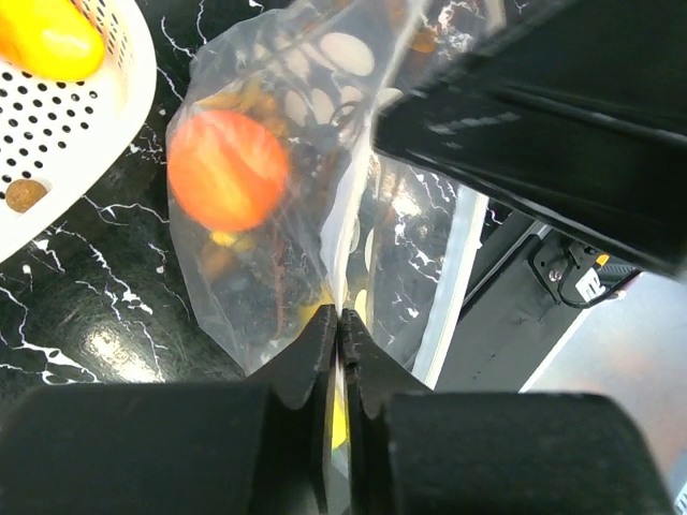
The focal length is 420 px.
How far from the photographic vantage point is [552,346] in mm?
492

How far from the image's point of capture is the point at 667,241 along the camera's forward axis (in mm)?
82

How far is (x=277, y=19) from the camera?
359 mm

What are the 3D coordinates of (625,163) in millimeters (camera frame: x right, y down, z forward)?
(58, -20, 86)

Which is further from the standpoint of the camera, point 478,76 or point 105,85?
point 105,85

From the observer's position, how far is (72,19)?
0.851 feet

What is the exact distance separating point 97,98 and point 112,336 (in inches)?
7.16

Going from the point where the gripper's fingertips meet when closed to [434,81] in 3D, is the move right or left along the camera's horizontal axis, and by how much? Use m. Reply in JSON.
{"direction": "right", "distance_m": 0.024}

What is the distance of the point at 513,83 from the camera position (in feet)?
0.305

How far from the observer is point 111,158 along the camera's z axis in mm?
245

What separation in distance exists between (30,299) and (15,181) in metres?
0.086

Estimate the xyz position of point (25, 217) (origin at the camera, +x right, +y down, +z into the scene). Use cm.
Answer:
(-17.8, -2.5, 23.0)

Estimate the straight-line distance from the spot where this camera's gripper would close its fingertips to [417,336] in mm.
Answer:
288

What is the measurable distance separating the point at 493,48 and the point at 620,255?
2.08 inches

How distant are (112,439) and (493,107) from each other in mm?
98

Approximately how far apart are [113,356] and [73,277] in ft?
0.224

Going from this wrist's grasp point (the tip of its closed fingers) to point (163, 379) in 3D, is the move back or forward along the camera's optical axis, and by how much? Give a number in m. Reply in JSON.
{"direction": "forward", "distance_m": 0.192}

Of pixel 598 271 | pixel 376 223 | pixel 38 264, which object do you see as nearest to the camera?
pixel 38 264

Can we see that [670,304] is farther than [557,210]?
Yes

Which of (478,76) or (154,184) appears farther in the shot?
(154,184)

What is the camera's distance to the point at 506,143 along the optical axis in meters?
0.100

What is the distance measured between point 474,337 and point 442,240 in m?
0.113

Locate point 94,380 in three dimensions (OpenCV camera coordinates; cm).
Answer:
(-19.5, 9.3, 32.3)

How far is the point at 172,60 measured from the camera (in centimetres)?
33.2

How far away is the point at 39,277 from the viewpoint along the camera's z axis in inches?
12.05

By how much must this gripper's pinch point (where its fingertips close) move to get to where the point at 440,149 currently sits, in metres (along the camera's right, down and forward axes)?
(0.027, -0.049, -0.039)

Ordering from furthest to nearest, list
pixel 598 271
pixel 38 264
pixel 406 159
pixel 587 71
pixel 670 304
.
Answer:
pixel 670 304, pixel 598 271, pixel 38 264, pixel 406 159, pixel 587 71
